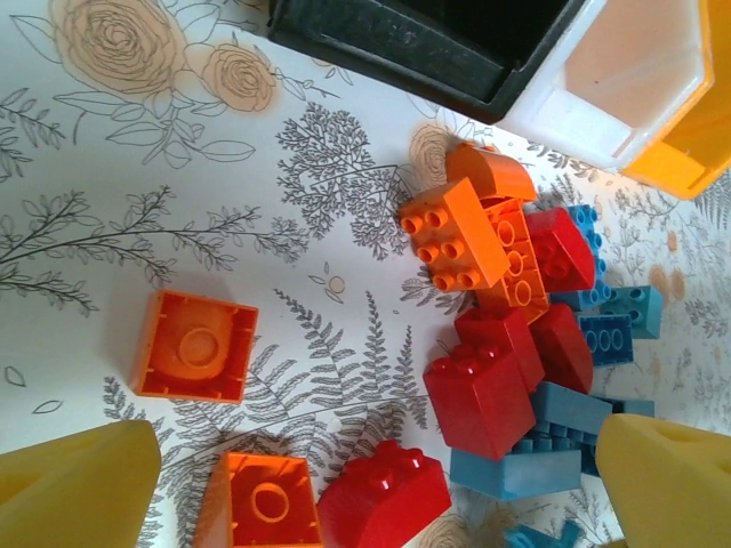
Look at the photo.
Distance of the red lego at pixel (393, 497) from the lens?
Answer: 6.3 inches
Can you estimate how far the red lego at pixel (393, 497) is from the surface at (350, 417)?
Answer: 1.5 inches
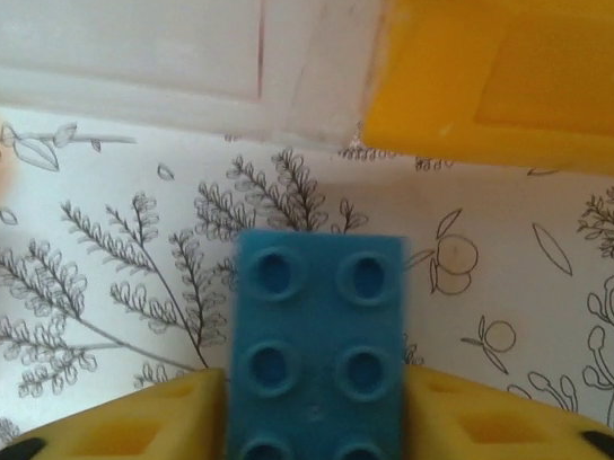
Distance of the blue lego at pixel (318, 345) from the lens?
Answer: 3.1 inches
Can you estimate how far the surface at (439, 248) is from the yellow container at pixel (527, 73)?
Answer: 1.8 inches
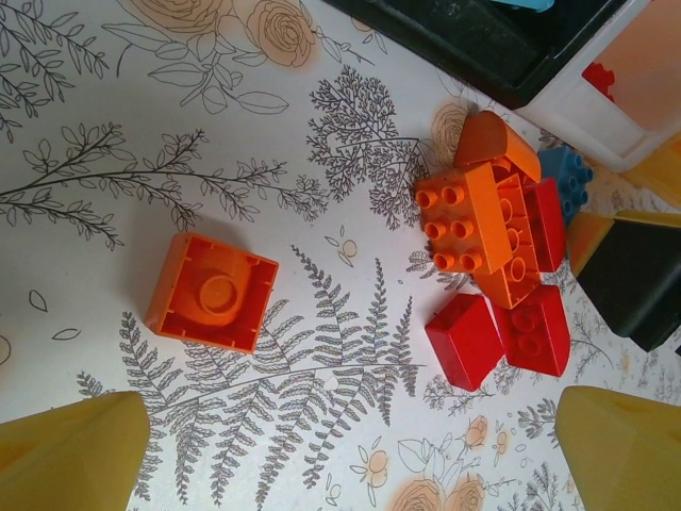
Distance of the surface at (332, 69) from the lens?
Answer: 6.9 inches
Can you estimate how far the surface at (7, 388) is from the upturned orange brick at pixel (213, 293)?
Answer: 2.4 inches
